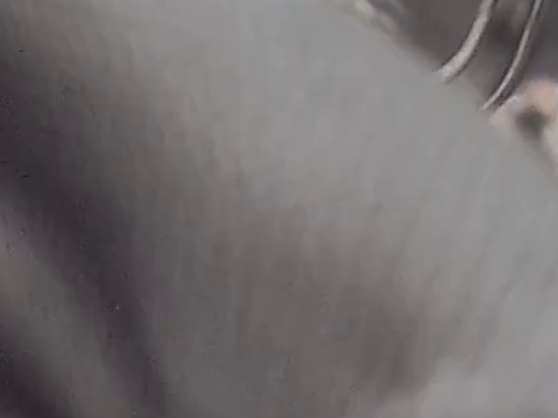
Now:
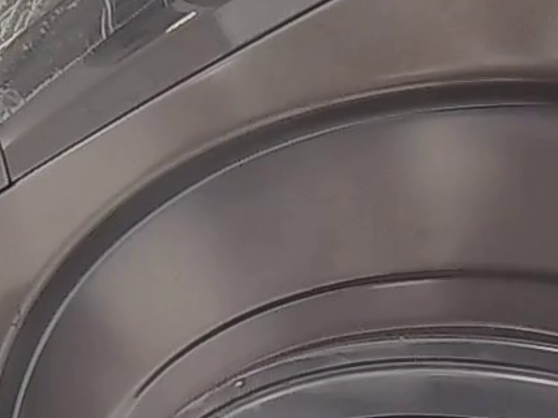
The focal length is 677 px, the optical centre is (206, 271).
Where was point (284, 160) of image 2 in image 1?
out of view
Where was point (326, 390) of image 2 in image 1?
out of view
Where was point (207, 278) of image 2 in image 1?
out of view
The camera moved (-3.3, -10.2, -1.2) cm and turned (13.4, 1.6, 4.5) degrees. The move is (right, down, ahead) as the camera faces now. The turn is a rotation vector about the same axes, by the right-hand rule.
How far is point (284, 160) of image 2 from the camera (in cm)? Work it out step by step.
In image 1: out of view, so can't triangulate
Depth by eye ≈ 19.3 cm
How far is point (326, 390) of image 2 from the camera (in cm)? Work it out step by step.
In image 1: out of view, so can't triangulate
Depth by eye ≈ 19.8 cm
